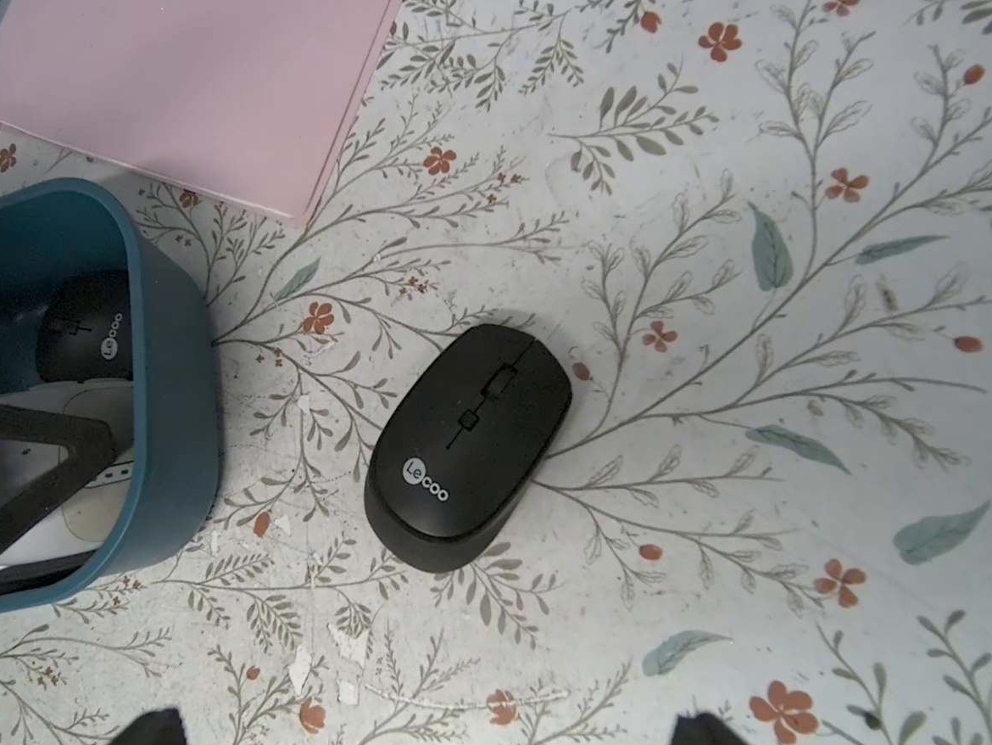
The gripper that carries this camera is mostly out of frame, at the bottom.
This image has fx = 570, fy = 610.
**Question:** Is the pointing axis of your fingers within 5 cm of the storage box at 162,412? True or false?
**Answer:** False

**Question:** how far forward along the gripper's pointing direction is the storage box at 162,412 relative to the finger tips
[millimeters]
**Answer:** About 136 mm

